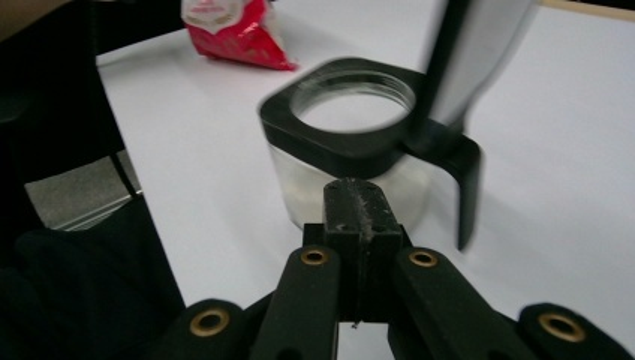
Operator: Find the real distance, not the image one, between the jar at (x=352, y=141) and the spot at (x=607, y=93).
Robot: Looks like 25.1 centimetres.
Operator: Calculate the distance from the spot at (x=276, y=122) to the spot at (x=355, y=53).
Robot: About 25.2 centimetres, straight-line.
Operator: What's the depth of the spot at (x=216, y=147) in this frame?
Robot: Close to 27.7 centimetres.
